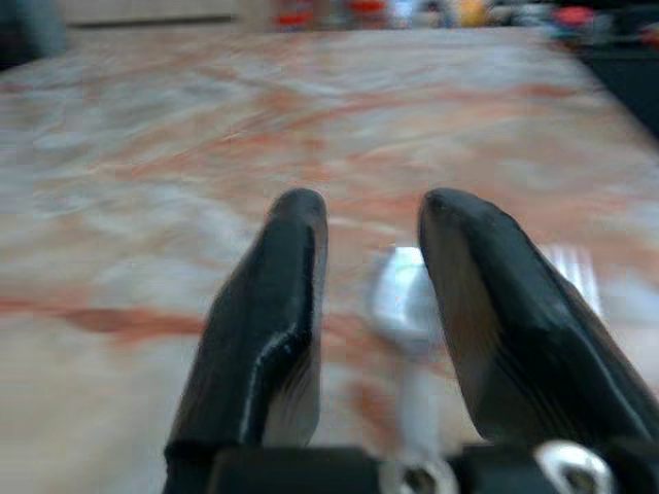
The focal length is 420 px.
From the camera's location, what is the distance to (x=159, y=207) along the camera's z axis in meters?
0.284

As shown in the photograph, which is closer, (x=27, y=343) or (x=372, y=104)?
(x=27, y=343)

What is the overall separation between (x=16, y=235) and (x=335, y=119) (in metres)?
0.268

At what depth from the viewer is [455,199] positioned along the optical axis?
0.087 meters

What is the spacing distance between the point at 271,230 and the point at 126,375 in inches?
5.08

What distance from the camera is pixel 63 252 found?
0.245 m

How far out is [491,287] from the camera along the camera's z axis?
6.3cm

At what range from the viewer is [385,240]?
0.755 ft

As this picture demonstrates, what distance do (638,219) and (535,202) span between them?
0.052 m

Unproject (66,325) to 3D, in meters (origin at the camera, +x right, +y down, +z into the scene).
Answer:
(-0.121, 0.039, 0.194)

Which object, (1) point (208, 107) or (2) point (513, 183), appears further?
(1) point (208, 107)

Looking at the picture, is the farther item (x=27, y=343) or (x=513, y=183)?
(x=513, y=183)

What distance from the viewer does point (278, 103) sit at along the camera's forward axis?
452 millimetres

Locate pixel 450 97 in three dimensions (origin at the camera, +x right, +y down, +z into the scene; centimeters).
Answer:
(12.6, -14.9, 42.6)

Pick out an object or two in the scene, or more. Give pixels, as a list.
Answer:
- fork (573, 272)
- spoon (404, 297)

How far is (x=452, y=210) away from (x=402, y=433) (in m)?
0.089

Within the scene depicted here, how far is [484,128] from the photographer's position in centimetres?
35.2

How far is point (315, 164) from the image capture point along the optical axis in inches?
12.64
